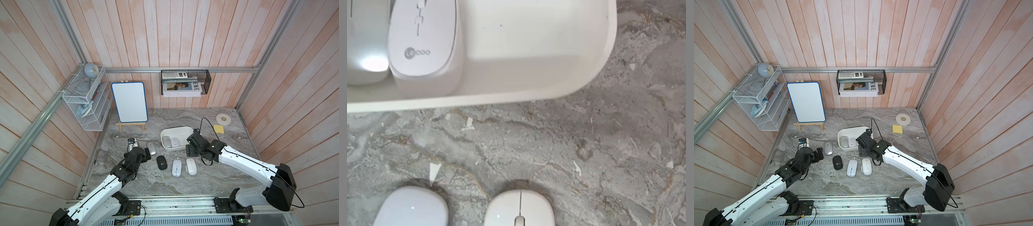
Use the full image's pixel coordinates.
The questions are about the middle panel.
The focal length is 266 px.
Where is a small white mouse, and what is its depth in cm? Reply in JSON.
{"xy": [423, 30], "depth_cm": 21.5}
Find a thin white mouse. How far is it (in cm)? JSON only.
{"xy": [408, 215], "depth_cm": 21.3}
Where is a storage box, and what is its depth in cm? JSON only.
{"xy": [524, 2], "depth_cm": 24.9}
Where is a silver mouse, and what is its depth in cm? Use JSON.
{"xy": [355, 19], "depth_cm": 22.5}
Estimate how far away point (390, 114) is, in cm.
24.2
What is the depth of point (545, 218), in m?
0.21
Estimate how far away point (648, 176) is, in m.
0.23
